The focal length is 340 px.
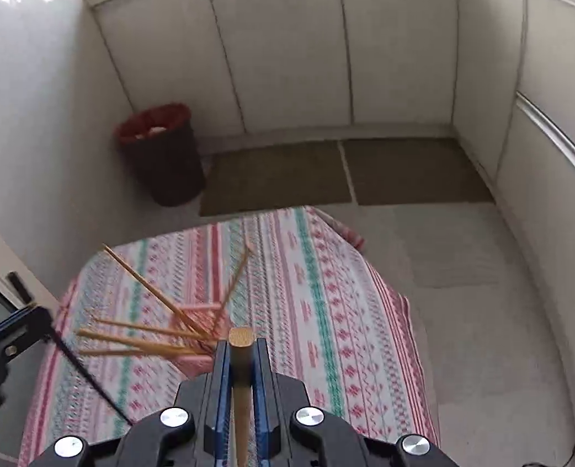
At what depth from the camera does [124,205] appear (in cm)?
104.3

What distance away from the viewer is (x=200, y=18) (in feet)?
2.981

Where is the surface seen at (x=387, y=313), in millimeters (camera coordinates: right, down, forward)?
(145, 111, 463)

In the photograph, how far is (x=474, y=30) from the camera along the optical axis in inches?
31.81

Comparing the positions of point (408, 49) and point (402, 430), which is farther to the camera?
point (408, 49)

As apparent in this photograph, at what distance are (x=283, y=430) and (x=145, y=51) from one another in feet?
4.000

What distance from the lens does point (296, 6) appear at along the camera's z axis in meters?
0.893

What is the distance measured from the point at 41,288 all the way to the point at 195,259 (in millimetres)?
313

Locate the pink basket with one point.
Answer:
(201, 332)

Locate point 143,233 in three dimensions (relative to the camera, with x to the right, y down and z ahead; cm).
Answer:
(-47.8, -0.6, 106.3)

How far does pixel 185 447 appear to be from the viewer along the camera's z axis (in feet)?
0.207

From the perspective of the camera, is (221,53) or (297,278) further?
(221,53)

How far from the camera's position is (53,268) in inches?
26.73

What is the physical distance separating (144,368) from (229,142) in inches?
39.05

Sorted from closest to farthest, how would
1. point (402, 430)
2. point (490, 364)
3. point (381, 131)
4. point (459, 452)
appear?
point (402, 430) < point (459, 452) < point (490, 364) < point (381, 131)

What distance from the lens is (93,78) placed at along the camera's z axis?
877 mm

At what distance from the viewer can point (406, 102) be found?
1.128m

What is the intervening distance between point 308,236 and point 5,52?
80.7cm
